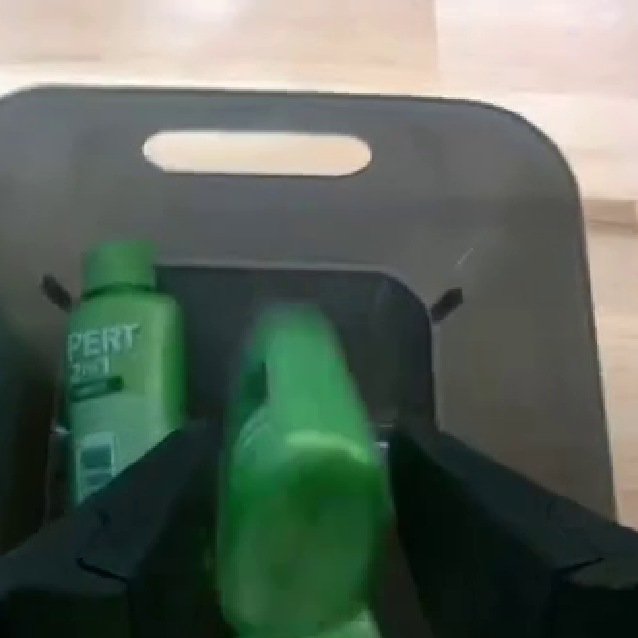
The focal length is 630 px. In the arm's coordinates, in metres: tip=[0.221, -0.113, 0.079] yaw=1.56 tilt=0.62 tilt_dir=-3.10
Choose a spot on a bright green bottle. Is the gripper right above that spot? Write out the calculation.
Bright green bottle: at (295, 476)
Going straight down, the gripper lands at: (316, 456)
Offset right in the image ≈ -0.004 m
Offset up in the image ≈ -0.004 m
Image right, in the arm's axes = (cos(yaw), sin(yaw)) = (cos(1.56), sin(1.56)) = (0.011, 1.000)
Image up, in the arm's axes = (-sin(yaw), cos(yaw)) = (-1.000, 0.011)
Move = offset right × image right + offset up × image up = -0.004 × (0.011, 1.000) + (-0.004) × (-1.000, 0.011) = (0.004, -0.004) m
Goal = tip + move = (0.221, -0.113) + (0.004, -0.004) = (0.225, -0.117) m
Length of the move = √(0.004² + (-0.004)²) = 0.006 m
Lined up (within 0.02 m)? 0.006 < 0.02, so yes
